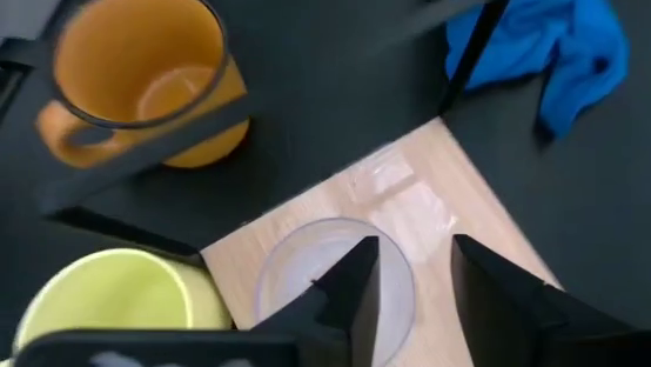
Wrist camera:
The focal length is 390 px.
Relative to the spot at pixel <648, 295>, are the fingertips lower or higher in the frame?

The fingertips are higher in the frame.

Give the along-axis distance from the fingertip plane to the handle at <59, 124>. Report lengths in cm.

14.2 centimetres forward.

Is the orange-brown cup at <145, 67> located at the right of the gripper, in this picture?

No

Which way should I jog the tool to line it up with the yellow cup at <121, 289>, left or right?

The yellow cup at <121, 289>? left.

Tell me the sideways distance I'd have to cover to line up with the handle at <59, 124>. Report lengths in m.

Maybe 0.213 metres left.

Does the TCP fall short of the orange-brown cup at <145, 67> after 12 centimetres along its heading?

Yes

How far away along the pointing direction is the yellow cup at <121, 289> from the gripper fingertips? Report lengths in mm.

It's 93 millimetres.

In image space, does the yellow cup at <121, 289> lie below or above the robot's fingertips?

In the image, the yellow cup at <121, 289> is below the robot's fingertips.

